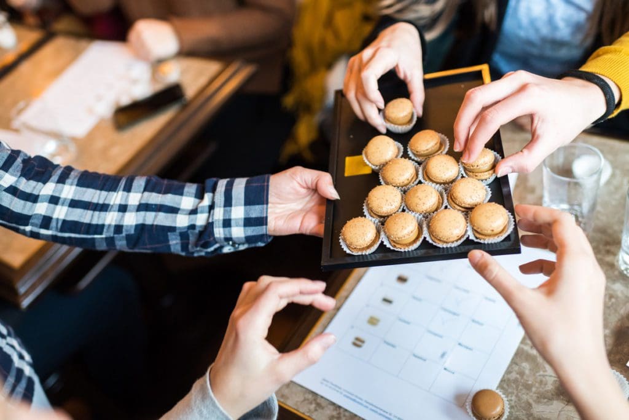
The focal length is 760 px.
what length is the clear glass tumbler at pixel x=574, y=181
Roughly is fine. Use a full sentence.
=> In real life, the clear glass tumbler at pixel x=574, y=181 is about 95 millimetres long.
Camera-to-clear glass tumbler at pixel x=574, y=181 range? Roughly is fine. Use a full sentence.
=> The distance between the lens and the clear glass tumbler at pixel x=574, y=181 is 757 millimetres.
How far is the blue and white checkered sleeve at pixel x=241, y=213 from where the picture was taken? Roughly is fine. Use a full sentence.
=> The blue and white checkered sleeve at pixel x=241, y=213 lies at roughly 816 millimetres from the camera.
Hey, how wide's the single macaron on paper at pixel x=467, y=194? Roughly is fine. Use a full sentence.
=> From the image, the width of the single macaron on paper at pixel x=467, y=194 is estimated at 40 millimetres.
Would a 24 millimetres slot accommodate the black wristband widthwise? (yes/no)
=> No
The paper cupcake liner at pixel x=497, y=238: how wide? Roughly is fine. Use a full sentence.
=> The true width of the paper cupcake liner at pixel x=497, y=238 is 43 millimetres.
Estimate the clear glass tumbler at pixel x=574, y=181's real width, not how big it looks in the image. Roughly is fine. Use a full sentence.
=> The clear glass tumbler at pixel x=574, y=181 has a width of 59 millimetres.
